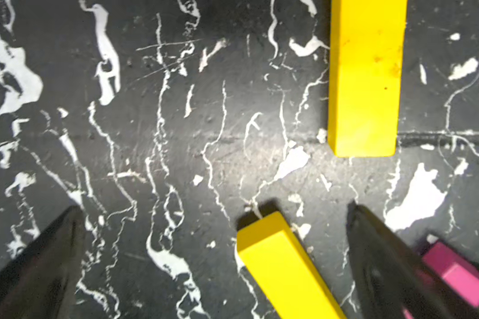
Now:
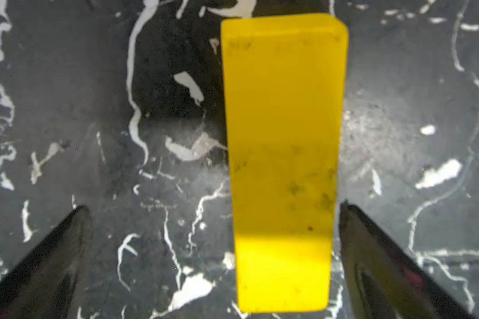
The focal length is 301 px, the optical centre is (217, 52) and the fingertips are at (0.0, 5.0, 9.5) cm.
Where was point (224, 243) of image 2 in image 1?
[319, 121]
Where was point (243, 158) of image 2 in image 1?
[348, 37]
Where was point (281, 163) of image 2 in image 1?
[370, 40]
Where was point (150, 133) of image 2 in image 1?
[280, 36]
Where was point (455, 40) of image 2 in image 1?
out of view
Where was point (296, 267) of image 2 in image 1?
[376, 116]
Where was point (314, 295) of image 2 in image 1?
[386, 142]
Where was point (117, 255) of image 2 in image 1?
[246, 129]
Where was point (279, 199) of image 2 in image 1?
[368, 66]
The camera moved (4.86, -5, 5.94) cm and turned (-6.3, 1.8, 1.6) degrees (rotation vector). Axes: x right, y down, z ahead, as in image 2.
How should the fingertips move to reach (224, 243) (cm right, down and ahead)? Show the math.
In image 1: (319, 121)
Lens distortion: small
Without the rotation = (319, 121) rotated by (6.3, -1.8, -1.6) degrees = (308, 84)
Disparity in y = 84 - 243 = -159 px
Pixels from centre = 84 - 52 = 32 px
Depth = (focal length * move down - pixels from centre * move ahead) / disparity = (301 * (-5) - 32 * 5.94) / (-159) = (-1505 - 190.08) / (-159) = -1695.08 / (-159) = 10.7 cm
Right of the camera: about 0.2 cm
Down from the camera: about 6.4 cm
From the fingertips = (right, down, depth) - fingertips = (0.2, 6.4, 10.7) - (0.0, 5.0, 9.5) = (0.2, 1.4, 1.2) cm
Would closing now pinch that exact spot? maybe
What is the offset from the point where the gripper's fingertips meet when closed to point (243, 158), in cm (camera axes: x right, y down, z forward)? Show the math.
In image 1: (348, 37)
Lens distortion: small
Without the rotation = (348, 37) rotated by (6.3, -1.8, -1.6) degrees = (337, 0)
Disparity in y = 0 - 158 = -158 px
Pixels from centre = 0 - 52 = -52 px
Depth = (focal length * move down - pixels from centre * move ahead) / disparity = (301 * (-5) - (-52) * 5.94) / (-158) = (-1505 - (-308.88)) / (-158) = -1196.12 / (-158) = 7.6 cm
Right of the camera: about 0.7 cm
Down from the camera: about 2.5 cm
From the fingertips = (right, down, depth) - fingertips = (0.7, 2.5, 7.6) - (0.0, 5.0, 9.5) = (0.7, -2.5, -1.9) cm
Would closing now pinch that exact spot? no
